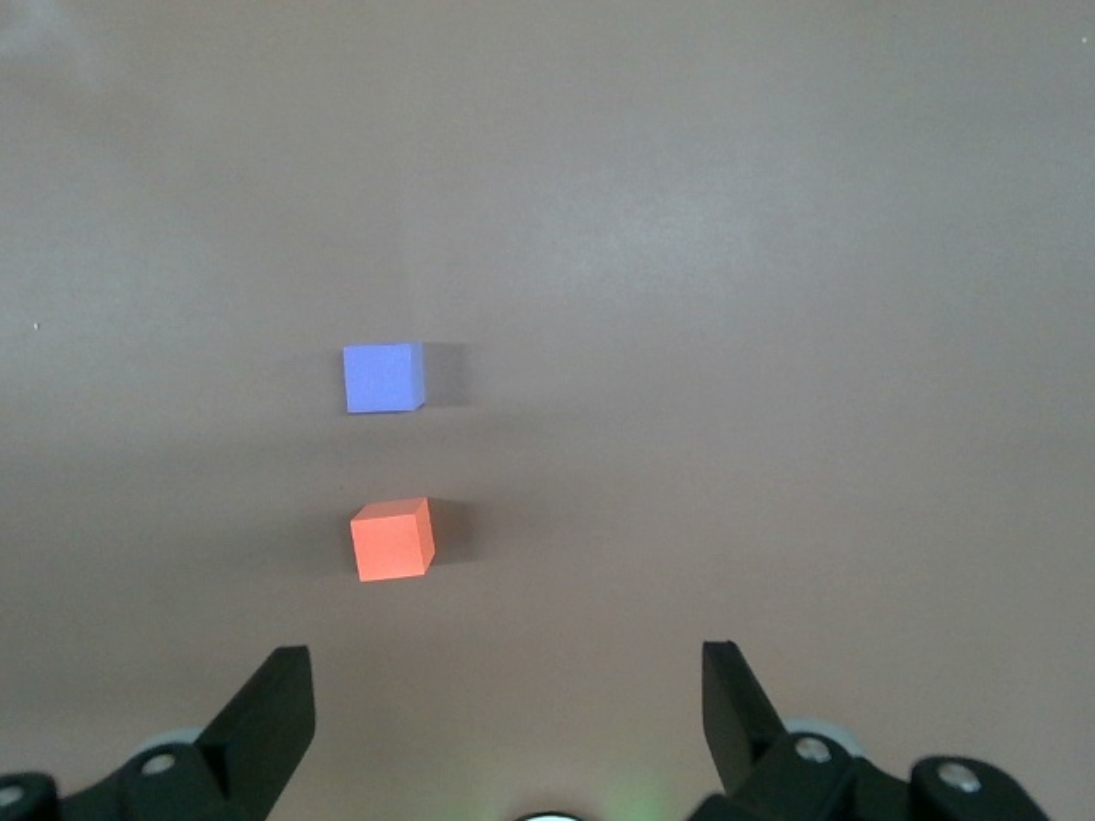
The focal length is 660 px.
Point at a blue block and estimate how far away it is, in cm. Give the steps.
Position in the image: (385, 380)
Edge pixels: (382, 344), (386, 411)
Apparent span = √((386 − 382)² + (411 − 344)²) = 67 px
True span ≈ 6.0 cm
Depth = focal length × true span ÷ apparent span = 660 × 6.0 ÷ 67 = 59.1 cm
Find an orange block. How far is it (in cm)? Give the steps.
Position in the image: (394, 531)
Edge pixels: (354, 545), (432, 534)
Apparent span = √((432 − 354)² + (545 − 534)²) = 79 px
True span ≈ 7.4 cm
Depth = focal length × true span ÷ apparent span = 660 × 7.4 ÷ 79 = 61.8 cm
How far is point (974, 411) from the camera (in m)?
0.658
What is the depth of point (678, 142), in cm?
62.0
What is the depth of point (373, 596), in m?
0.696
